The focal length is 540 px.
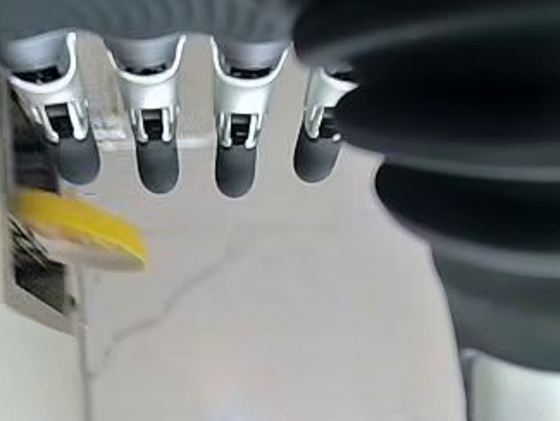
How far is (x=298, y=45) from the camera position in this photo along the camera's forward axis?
7.3 centimetres

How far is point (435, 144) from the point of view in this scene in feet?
0.212

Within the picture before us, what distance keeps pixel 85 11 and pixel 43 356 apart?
0.511m

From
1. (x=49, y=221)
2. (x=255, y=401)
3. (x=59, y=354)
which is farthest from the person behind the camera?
(x=255, y=401)

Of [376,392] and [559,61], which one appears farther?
[376,392]

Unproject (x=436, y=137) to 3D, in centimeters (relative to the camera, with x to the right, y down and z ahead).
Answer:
(1.7, -0.8, 6.4)

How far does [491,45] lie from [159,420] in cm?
89.3

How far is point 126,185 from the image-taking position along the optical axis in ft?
3.063

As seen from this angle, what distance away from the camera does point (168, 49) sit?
0.115 m

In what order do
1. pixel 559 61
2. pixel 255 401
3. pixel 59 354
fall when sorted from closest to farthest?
pixel 559 61 < pixel 59 354 < pixel 255 401

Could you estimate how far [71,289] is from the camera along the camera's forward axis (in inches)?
27.74

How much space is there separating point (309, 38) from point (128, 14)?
0.095ft

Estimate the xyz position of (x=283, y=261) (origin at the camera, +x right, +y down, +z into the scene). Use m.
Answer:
(0.006, 0.091, 0.966)

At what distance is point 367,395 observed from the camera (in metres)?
0.937

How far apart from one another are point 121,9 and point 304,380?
0.900 metres

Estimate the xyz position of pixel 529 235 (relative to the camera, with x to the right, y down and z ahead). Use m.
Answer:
(0.028, 0.003, 0.063)

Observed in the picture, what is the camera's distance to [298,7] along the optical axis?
72 millimetres

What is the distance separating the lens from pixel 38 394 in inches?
18.72

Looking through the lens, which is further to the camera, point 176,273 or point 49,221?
point 176,273

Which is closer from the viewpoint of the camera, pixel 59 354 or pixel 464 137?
pixel 464 137

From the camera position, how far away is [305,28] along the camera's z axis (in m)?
0.071

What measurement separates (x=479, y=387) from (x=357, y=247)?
3.047 feet
